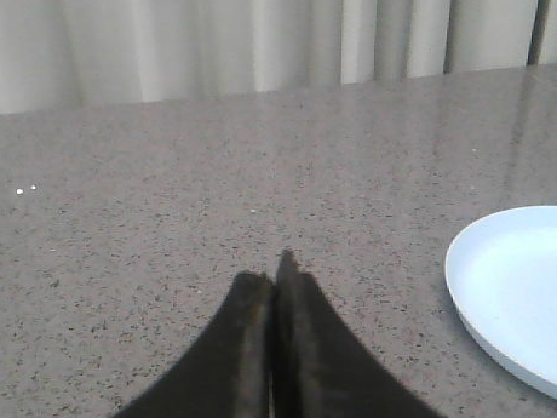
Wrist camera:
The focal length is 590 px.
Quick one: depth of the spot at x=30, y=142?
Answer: Roughly 60.5 centimeters.
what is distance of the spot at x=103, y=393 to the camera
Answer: Depth: 33.1 centimeters.
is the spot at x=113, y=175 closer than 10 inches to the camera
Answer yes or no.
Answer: No.
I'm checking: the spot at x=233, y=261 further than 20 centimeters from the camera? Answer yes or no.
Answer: Yes.
